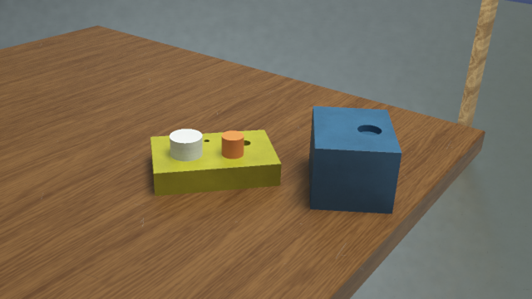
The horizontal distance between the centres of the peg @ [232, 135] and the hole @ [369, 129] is 0.134 metres.
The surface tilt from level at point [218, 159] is 1°.
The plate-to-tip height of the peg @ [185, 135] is 0.020 metres.
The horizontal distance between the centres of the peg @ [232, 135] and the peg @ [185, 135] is 0.047 metres.
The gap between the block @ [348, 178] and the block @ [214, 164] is 0.030 metres.
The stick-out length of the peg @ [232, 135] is 0.021 metres.
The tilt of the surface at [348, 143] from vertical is 90°.
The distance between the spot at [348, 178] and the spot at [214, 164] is 0.133 metres.
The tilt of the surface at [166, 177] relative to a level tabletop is 90°.
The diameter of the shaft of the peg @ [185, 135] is 0.033 metres.
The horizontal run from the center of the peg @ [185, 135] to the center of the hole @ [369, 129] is 0.181 metres.
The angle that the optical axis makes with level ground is 27°.
